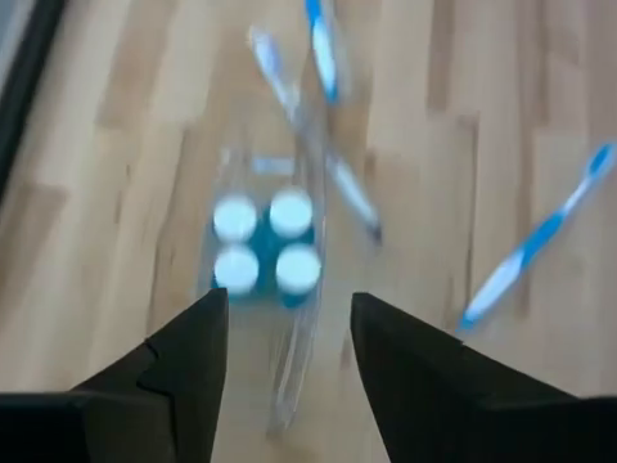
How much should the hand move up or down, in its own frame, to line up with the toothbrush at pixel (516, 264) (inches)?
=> Down: 2.7 in
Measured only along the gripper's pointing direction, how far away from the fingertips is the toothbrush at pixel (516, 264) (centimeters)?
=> 18.3 cm
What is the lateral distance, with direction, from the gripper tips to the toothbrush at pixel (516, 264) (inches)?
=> Right: 7.2 in
